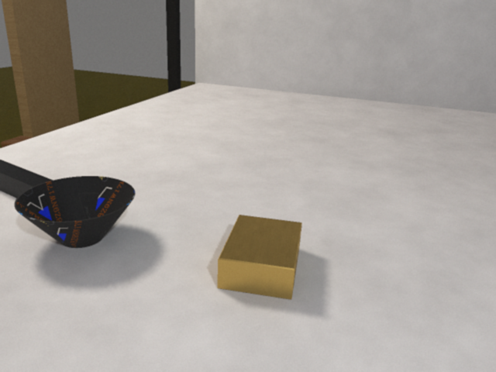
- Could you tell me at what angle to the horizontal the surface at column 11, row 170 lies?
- ~0°
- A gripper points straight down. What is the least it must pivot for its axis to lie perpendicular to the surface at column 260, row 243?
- ~0°
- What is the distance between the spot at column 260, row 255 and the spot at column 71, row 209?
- ~7.5 inches
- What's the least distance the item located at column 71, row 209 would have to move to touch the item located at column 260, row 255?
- ~3.4 inches
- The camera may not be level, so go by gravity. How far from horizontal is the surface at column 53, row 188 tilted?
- ~54°
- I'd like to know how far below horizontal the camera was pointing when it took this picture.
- ~23°
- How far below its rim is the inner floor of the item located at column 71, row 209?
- ~1.3 inches
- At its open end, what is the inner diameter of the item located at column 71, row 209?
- ~3.6 inches
